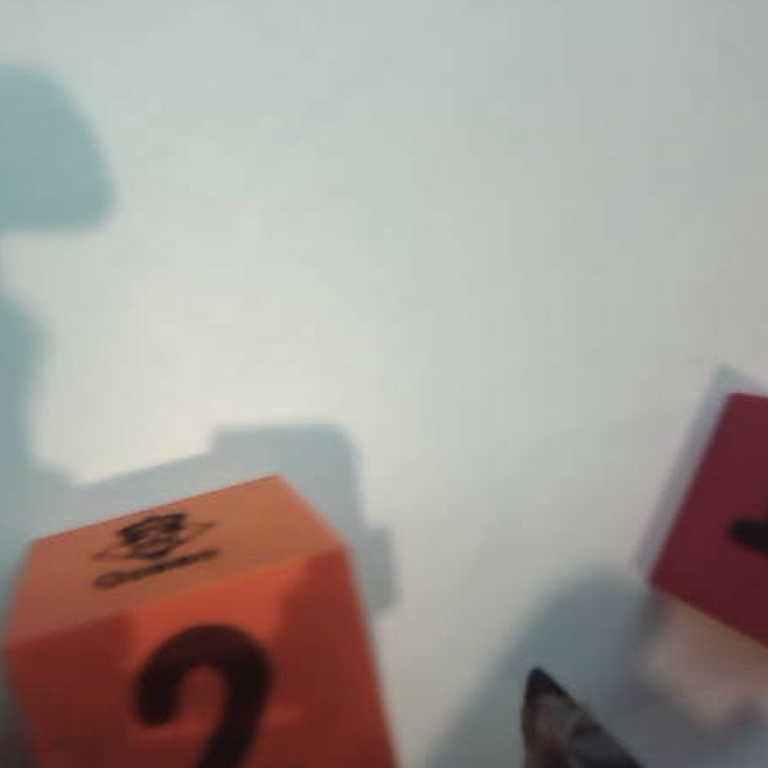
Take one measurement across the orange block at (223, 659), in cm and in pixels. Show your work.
True size ≈ 4.7 cm
Edges: (21, 706), (363, 628)
Size in the image = √((363 − 21)² + (706 − 628)²) = 351 px
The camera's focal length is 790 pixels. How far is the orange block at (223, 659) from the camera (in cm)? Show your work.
Distance from the camera = focal length × true size ÷ size in the image = 790 × 4.7 ÷ 351 = 10.6 cm
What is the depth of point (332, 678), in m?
0.110
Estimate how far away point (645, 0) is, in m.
0.174
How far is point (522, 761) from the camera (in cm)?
18.5
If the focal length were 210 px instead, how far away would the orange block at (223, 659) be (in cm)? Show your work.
Distance from the camera = focal length × true size ÷ size in the image = 210 × 4.7 ÷ 351 = 2.8 cm
